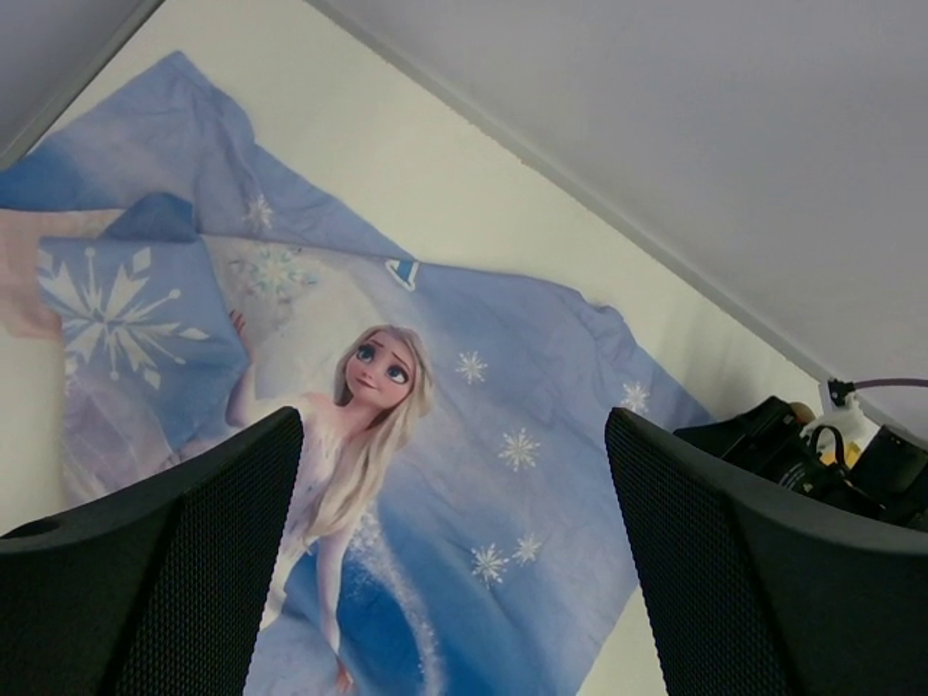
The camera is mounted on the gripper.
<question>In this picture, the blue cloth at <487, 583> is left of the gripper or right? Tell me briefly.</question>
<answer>Going by the photo, right.</answer>
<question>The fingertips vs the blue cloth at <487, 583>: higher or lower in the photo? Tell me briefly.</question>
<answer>In the photo, the fingertips appear higher than the blue cloth at <487, 583>.</answer>
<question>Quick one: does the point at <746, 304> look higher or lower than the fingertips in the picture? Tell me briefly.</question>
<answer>The point at <746, 304> is higher in the picture.</answer>
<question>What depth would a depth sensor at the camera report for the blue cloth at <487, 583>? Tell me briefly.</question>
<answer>Around 53.1cm.</answer>
